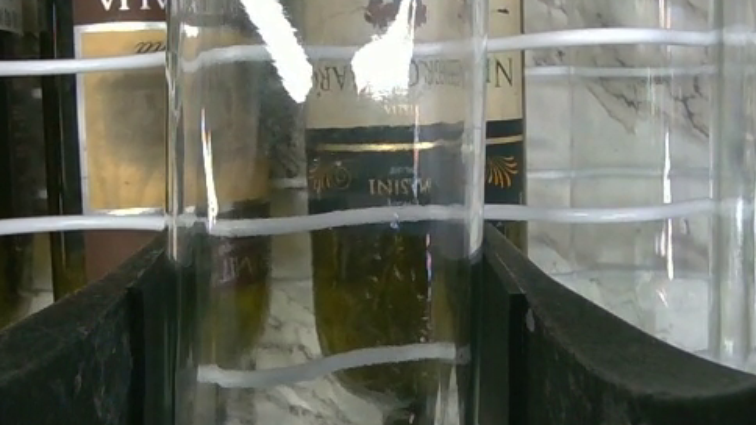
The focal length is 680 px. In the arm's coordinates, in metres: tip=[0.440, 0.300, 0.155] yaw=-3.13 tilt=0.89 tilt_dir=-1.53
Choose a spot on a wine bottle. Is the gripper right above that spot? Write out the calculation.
Wine bottle: pixel (505, 66)
Going straight down, the gripper lands at: (335, 235)
Gap right in the picture ≈ 0.047 m
Gap up in the picture ≈ 0.045 m
Picture right, in the arm's axes = (cos(yaw), sin(yaw)) = (cos(-3.13), sin(-3.13)) = (-1.000, -0.012)
Picture up, in the arm's axes = (-sin(yaw), cos(yaw)) = (0.012, -1.000)
Move = gap right × picture right + gap up × picture up = 0.047 × (-1.000, -0.012) + 0.045 × (0.012, -1.000) = (-0.046, -0.046) m
Goal = tip + move = (0.440, 0.300) + (-0.046, -0.046) = (0.394, 0.254) m
Length of the move = √((-0.046)² + (-0.046)²) = 0.065 m
Lined up (within 0.02 m)? 0.065 ≥ 0.02, so no
